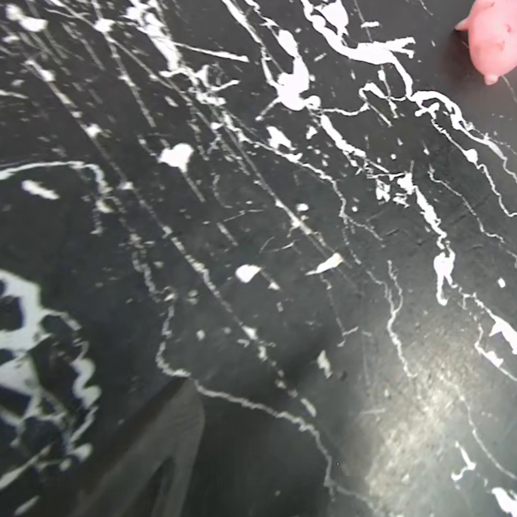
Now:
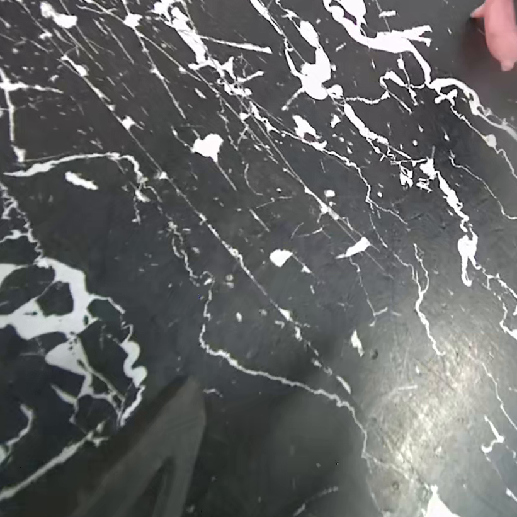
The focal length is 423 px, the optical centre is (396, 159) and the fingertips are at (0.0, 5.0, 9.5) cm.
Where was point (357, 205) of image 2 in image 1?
[331, 219]
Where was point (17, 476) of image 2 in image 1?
out of view
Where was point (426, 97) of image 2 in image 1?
[406, 110]
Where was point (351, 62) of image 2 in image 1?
[330, 72]
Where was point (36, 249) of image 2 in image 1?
out of view
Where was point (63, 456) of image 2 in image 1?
[3, 482]
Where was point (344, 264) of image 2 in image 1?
[314, 280]
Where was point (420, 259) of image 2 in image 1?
[395, 277]
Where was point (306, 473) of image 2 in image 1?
[264, 501]
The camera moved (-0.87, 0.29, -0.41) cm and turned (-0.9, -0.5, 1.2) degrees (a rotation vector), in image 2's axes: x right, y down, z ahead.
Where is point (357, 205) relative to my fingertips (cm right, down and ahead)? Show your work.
In image 1: (331, 219)
Lens distortion: small
Without the rotation = (331, 219) rotated by (0.9, 0.5, -1.2) degrees = (336, 213)
Parallax in x = 336 - 357 = -21 px
Pixels from centre = 336 - 396 = -60 px
Depth = (focal length * move right - pixels from centre * move ahead) / parallax = (423 * (-0.87) - (-60) * (-0.41)) / (-21) = (-368.01 - 24.6) / (-21) = -392.61 / (-21) = 18.7 cm
Right of the camera = (x - centre x) * depth / focal length = (357 - 396) * 18.7 / 423 = -1.7 cm
Down from the camera = (y - centre y) * depth / focal length = (205 - 159) * 18.7 / 423 = 2.0 cm
From the fingertips = (right, down, depth) - fingertips = (-1.7, 2.0, 18.7) - (0.0, 5.0, 9.5) = (-1.7, -3.0, 9.2) cm
Between the fingers? no
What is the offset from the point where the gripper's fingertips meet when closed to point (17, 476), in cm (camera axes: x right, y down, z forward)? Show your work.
In image 1: out of view, so can't triangulate
Depth ≈ 11.9 cm
Right of the camera ≈ -10.7 cm
Down from the camera ≈ 8.4 cm
From the fingertips = (right, down, depth) - fingertips = (-10.7, 8.4, 11.9) - (0.0, 5.0, 9.5) = (-10.7, 3.4, 2.4) cm
Between the fingers? no
